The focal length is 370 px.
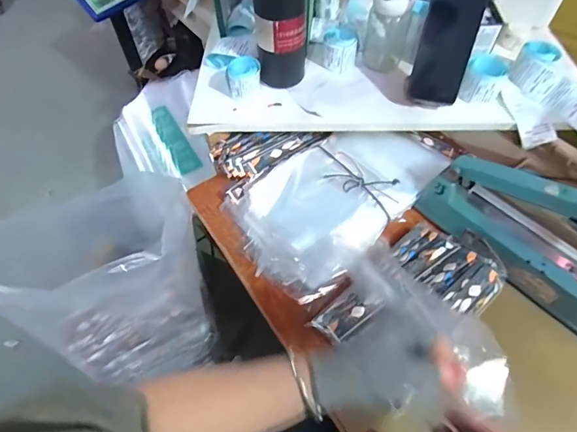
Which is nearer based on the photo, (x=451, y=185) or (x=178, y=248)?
(x=451, y=185)

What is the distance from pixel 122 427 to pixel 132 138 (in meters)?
0.857

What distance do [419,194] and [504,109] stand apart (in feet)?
0.627

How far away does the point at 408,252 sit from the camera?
568 mm

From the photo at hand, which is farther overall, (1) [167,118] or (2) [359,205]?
(1) [167,118]

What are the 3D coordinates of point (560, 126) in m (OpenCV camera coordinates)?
(0.433, -0.144, 0.592)

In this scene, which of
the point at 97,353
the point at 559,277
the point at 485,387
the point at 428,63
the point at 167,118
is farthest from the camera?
the point at 167,118

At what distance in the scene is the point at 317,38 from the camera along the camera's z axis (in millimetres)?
698

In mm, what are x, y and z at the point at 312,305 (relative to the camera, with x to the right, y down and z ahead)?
(36, 136, 567)

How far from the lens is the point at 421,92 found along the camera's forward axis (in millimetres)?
596

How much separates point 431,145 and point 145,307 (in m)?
0.613

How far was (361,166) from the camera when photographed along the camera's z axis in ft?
2.086

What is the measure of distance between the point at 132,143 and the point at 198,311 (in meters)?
0.568

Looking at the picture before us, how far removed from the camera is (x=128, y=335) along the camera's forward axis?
664 millimetres

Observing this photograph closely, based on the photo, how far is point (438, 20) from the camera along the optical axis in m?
0.546

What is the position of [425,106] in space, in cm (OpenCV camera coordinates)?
(22.8, -18.2, 61.1)

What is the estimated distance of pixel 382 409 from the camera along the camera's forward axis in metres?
0.477

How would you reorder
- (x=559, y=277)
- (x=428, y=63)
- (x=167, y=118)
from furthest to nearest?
(x=167, y=118)
(x=428, y=63)
(x=559, y=277)

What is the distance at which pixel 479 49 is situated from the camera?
0.611 meters

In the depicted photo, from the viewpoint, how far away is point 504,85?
0.616 metres

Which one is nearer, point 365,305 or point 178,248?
point 365,305

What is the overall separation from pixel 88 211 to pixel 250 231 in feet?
1.036

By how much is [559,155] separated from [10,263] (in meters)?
0.904
